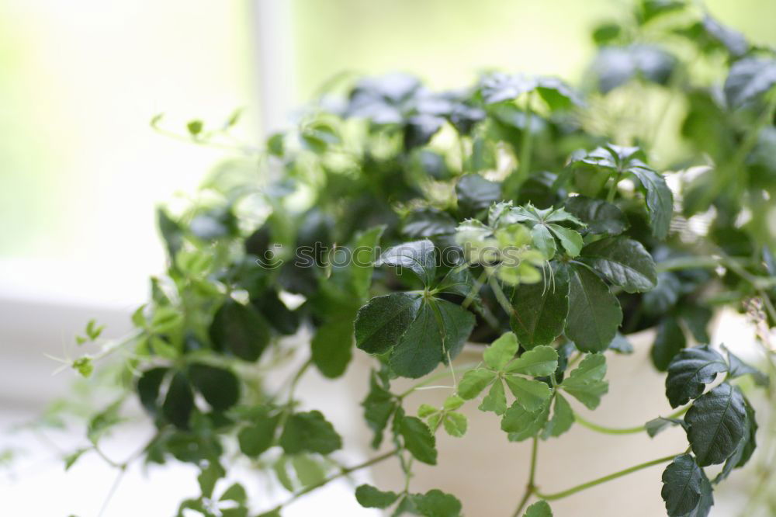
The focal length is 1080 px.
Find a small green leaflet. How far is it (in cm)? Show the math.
Pixel: (716, 425)
Opposite edges: (704, 466), (729, 384)
Size in pixels = sqrt((729 - 704)^2 + (466 - 384)^2) = 86 px
Real size: about 3.2 cm
Distance from the camera = focal length * real size / size in pixels = 1080 * 3.2 / 86 = 40.2 cm
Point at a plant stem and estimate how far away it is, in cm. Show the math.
Pixel: (604, 479)
Opposite edges: (537, 496), (681, 452)
Size in pixels = sqrt((681 - 537)^2 + (496 - 452)^2) = 151 px
Real size: about 6.2 cm
Distance from the camera = focal length * real size / size in pixels = 1080 * 6.2 / 151 = 44.3 cm
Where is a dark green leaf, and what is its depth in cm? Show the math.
Pixel: (591, 311)
Opposite edges: (583, 266), (598, 351)
Size in pixels = sqrt((598 - 583)^2 + (351 - 266)^2) = 86 px
Real size: about 3.2 cm
Distance from the camera = focal length * real size / size in pixels = 1080 * 3.2 / 86 = 40.2 cm
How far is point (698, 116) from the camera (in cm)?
56.8
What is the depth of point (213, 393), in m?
0.509
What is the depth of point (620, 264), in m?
0.403
